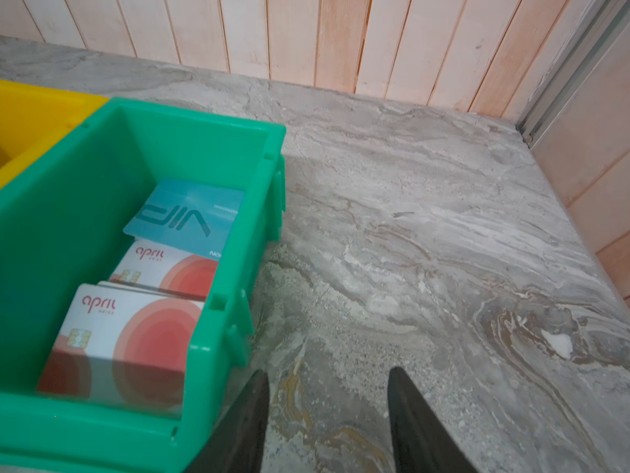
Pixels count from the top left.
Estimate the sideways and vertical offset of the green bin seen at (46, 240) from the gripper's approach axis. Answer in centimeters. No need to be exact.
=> 15 centimeters left; 2 centimeters up
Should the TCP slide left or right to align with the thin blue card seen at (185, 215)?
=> Left
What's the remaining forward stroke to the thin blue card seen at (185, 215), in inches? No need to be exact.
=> Approx. 5 inches
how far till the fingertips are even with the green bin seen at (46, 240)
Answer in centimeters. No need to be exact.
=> Approx. 6 centimeters
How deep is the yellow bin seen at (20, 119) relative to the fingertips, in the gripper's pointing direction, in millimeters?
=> Approx. 143 millimeters
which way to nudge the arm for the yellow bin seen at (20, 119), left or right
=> Left
